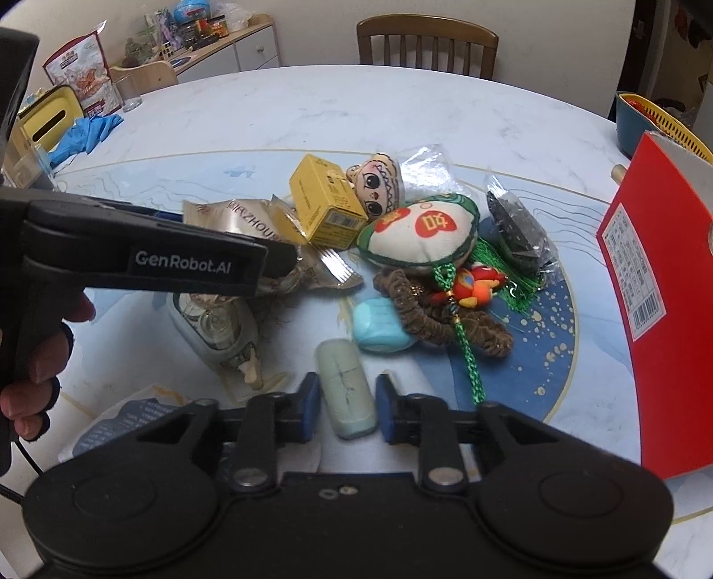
Is the separation between the spot at pixel (x=511, y=502) and the camera under 2 cm?
Nope

Is the separation between the spot at pixel (x=241, y=367) and the camera under 9 cm?
Nope

Is the separation between the spot at pixel (x=313, y=544) and the camera under 2 cm?
Nope

Is the separation between the spot at pixel (x=170, y=56) and the camera under 30 cm?
Nope

Is the separation between the spot at pixel (x=86, y=424) and the camera under 30 cm?
Yep

